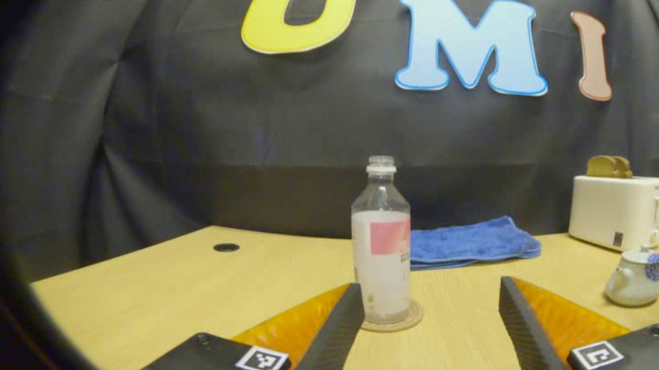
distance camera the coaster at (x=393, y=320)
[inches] approx. 11.1 in
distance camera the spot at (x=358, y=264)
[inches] approx. 11.6 in
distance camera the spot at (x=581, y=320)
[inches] approx. 2.5 in
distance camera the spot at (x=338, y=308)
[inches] approx. 4.5 in
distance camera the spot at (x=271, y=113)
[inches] approx. 25.9 in
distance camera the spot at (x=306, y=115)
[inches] approx. 25.2 in
